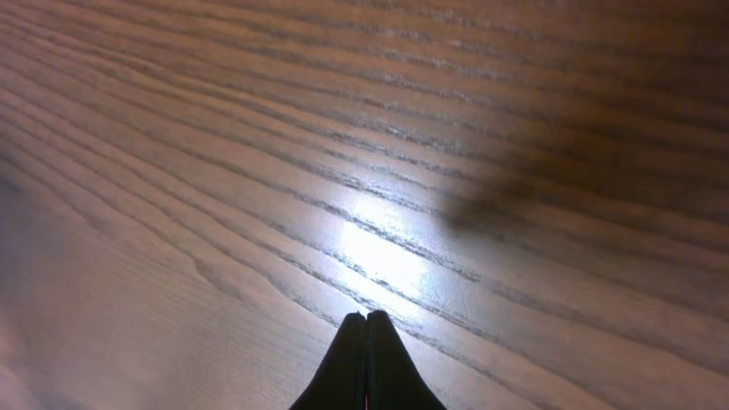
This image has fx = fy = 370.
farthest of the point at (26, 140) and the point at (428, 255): The point at (26, 140).
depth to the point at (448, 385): 13 centimeters.
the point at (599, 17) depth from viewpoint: 8 centimeters.
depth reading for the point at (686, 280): 9 centimeters.
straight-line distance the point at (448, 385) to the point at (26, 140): 25 centimeters.
